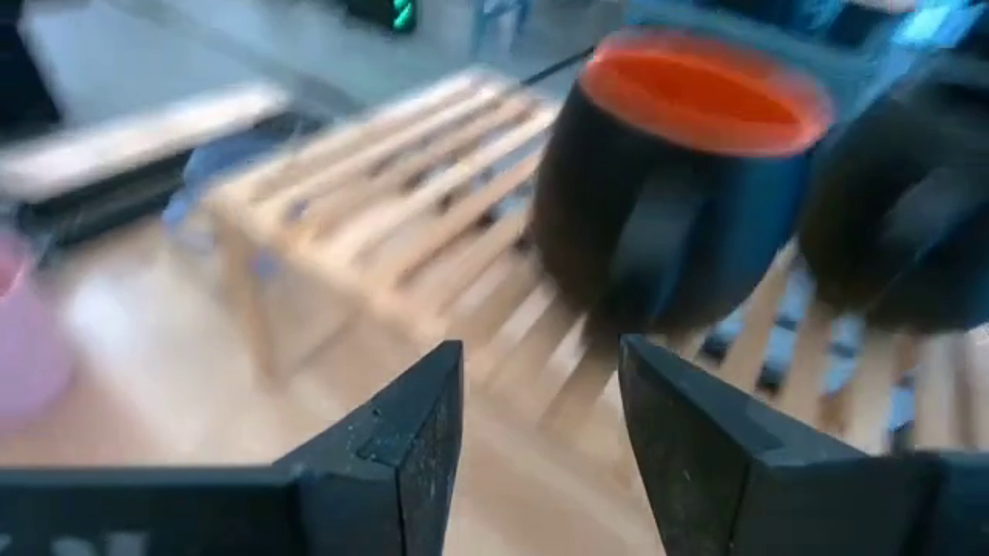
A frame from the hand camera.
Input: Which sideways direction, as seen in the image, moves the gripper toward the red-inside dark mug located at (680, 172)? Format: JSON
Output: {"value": "right"}
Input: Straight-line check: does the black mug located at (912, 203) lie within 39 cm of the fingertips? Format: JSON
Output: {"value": true}
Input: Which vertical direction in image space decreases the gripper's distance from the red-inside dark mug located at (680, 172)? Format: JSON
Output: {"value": "up"}
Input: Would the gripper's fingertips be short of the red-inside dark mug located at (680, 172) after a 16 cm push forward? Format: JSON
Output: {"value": false}
